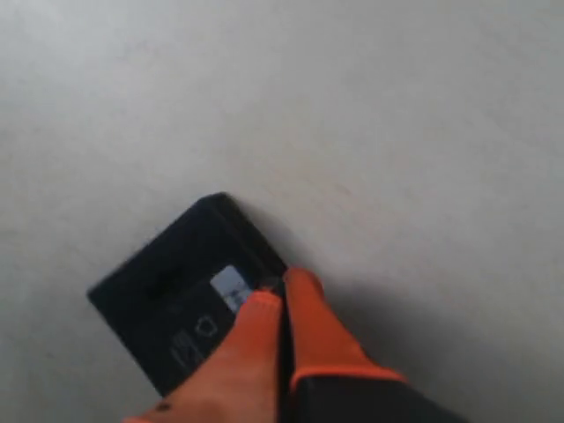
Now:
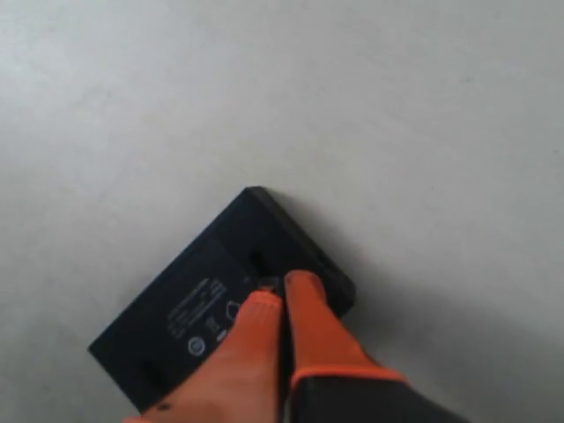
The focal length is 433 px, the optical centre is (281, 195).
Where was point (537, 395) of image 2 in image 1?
out of view
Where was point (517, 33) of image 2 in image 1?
out of view
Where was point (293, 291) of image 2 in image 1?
on the gripper
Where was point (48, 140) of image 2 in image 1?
[80, 86]
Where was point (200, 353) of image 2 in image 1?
hidden
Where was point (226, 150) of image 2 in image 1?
[287, 124]
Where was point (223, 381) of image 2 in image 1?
on the gripper
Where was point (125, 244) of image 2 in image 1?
[159, 218]
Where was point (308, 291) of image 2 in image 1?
on the gripper
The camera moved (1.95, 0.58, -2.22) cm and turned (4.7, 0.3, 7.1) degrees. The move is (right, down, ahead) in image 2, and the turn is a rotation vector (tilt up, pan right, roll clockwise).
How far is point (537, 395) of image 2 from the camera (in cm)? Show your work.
Same point in image 1: out of view, so can't triangulate
Estimated depth ≈ 15.2 cm
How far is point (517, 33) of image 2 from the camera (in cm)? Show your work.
Same point in image 1: out of view, so can't triangulate
Estimated depth ≈ 15.5 cm
